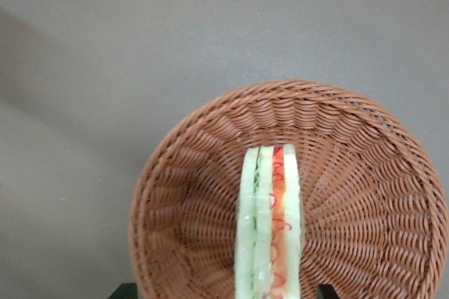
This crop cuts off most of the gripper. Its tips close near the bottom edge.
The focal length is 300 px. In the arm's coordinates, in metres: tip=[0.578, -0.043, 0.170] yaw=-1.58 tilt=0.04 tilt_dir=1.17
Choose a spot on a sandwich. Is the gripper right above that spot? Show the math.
Sandwich: pixel (269, 235)
Where the gripper would land: (238, 248)
Offset right in the image ≈ 0.024 m
Offset up in the image ≈ 0.009 m
Image right, in the arm's axes = (cos(yaw), sin(yaw)) = (cos(-1.58), sin(-1.58)) = (-0.009, -1.000)
Image up, in the arm's axes = (-sin(yaw), cos(yaw)) = (1.000, -0.009)
Move = offset right * image right + offset up * image up = 0.024 * (-0.009, -1.000) + 0.009 * (1.000, -0.009) = (0.009, -0.024) m
New position = tip + move = (0.578, -0.043) + (0.009, -0.024) = (0.587, -0.067) m
Length of the move = sqrt(0.009^2 + (-0.024)^2) = 0.026 m
Lined up (within 0.02 m)? 0.026 >= 0.02, so no
